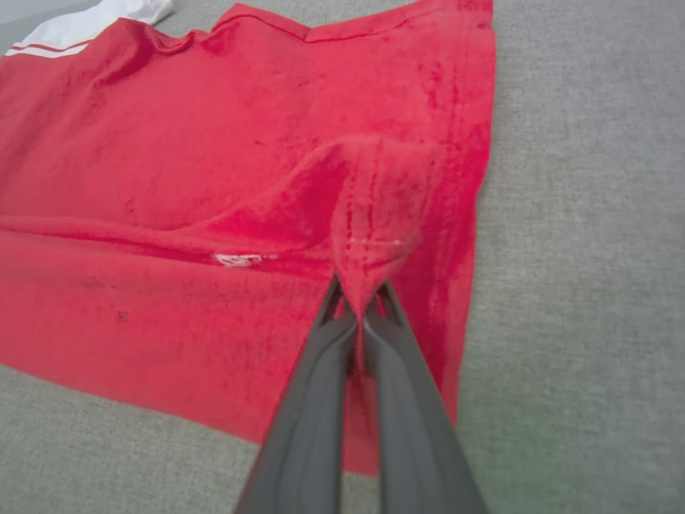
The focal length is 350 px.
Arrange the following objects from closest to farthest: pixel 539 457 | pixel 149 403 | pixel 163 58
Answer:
pixel 539 457, pixel 149 403, pixel 163 58

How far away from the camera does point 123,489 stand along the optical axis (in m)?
0.135

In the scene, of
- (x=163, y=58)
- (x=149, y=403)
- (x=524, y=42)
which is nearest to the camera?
(x=149, y=403)

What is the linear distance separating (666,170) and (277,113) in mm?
177

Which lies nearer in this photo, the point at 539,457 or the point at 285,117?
the point at 539,457

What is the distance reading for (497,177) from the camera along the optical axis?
0.144 m

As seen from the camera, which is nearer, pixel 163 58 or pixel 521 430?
pixel 521 430

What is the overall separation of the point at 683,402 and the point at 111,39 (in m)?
0.354

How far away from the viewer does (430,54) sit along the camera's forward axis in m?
0.175

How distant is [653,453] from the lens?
100mm

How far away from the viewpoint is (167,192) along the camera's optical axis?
7.16 inches

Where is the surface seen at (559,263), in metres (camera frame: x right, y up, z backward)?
(0.080, -0.002, -0.125)

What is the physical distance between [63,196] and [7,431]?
123 mm

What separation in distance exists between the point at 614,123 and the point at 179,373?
21.6 cm

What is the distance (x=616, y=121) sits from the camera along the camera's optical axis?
0.144 m

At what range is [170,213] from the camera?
177 mm

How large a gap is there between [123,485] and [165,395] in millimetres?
35

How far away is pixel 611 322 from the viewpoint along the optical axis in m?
0.115

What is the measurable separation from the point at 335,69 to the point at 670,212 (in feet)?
0.558

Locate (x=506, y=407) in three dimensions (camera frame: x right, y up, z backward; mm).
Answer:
(54, -50, -113)

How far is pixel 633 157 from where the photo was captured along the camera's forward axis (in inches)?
5.33

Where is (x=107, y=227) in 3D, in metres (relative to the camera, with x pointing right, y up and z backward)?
(-0.120, 0.015, -0.180)

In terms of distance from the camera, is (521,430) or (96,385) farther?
(96,385)
